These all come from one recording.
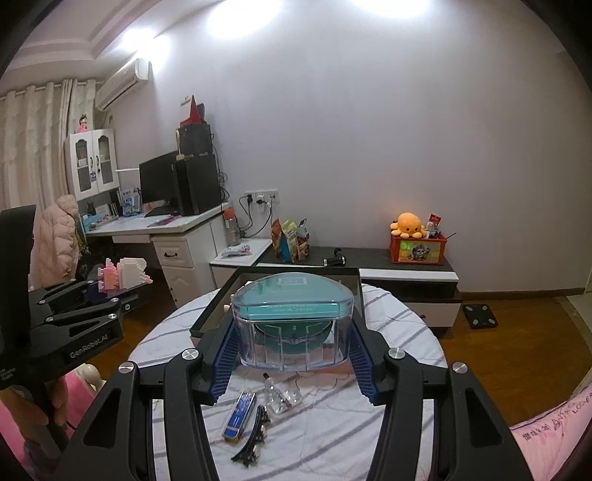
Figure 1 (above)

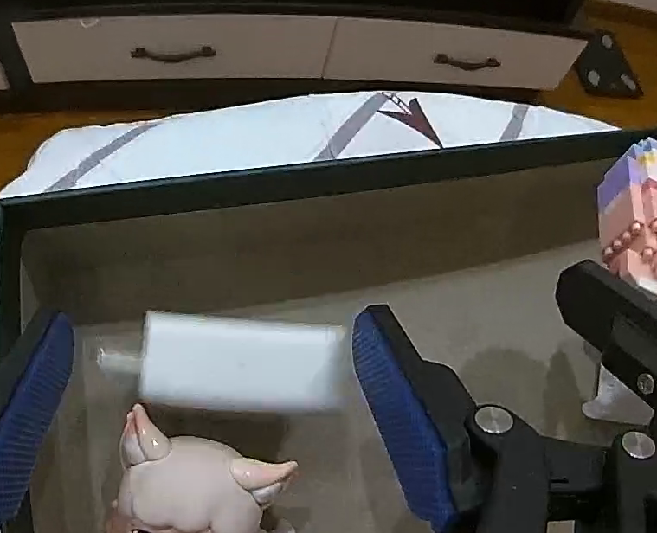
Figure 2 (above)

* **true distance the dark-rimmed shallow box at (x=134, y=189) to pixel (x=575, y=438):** 0.165 m
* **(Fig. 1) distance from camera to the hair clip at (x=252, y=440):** 0.166 m
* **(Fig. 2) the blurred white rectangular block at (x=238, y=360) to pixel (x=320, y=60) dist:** 0.788 m
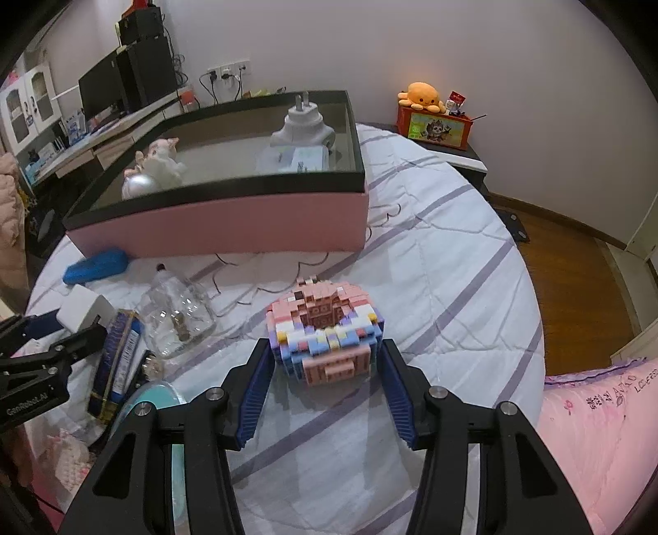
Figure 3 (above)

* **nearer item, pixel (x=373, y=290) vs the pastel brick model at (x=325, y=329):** the pastel brick model at (x=325, y=329)
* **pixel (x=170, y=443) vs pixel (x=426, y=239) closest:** pixel (x=170, y=443)
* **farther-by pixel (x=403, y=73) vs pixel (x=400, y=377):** 0.619 m
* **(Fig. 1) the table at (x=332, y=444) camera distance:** 0.161 m
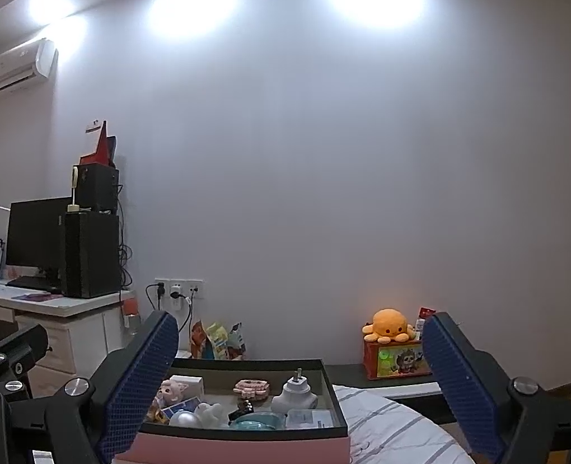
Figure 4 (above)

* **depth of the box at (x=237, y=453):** 0.251 m
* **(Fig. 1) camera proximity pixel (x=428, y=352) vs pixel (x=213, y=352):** pixel (x=213, y=352)
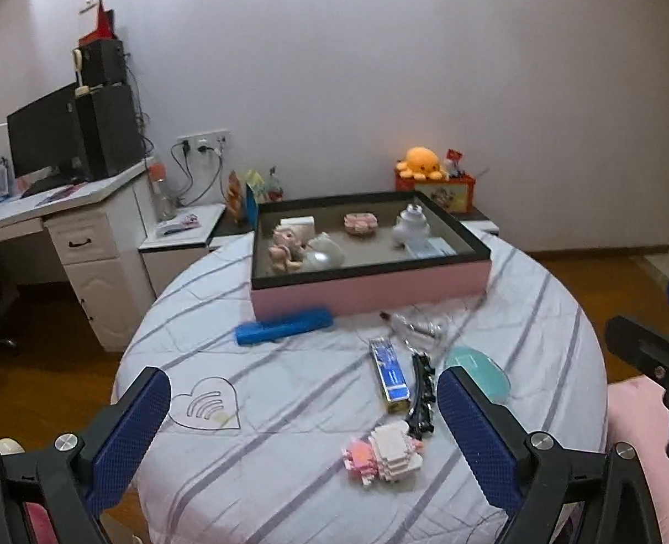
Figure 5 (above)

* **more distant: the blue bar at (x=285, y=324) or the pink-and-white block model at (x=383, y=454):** the blue bar
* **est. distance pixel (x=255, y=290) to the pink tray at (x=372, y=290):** 0.107 m
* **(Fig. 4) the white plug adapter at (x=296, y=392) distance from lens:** 0.358 m
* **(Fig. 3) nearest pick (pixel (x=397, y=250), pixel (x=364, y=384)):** pixel (x=364, y=384)
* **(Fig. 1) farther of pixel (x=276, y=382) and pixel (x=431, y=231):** pixel (x=431, y=231)
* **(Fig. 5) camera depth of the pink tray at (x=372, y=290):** 0.313 m
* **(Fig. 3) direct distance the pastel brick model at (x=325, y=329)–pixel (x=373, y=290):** 0.040 m
